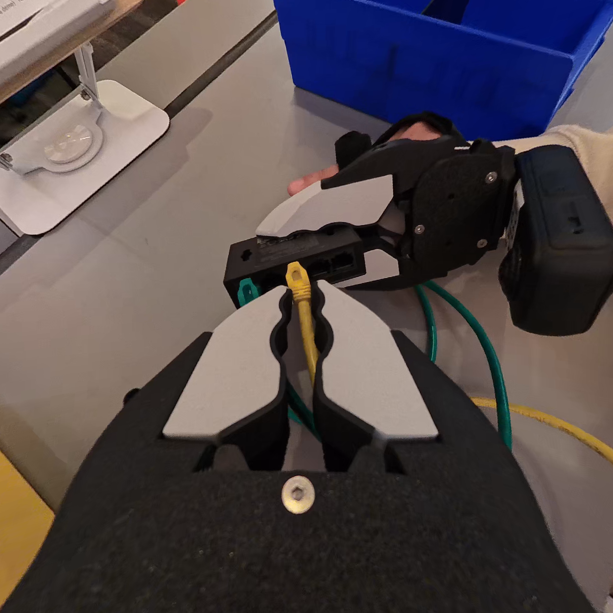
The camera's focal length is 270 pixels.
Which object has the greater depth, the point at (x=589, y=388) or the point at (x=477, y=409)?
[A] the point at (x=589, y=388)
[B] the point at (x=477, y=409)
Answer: A
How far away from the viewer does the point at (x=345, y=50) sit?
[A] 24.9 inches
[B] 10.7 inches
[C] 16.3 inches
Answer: B
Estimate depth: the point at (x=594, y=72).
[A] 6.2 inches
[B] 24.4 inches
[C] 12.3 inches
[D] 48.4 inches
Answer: C
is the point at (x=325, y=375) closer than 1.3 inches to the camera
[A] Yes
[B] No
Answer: B
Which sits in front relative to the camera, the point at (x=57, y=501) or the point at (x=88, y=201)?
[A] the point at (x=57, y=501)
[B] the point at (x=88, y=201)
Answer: A
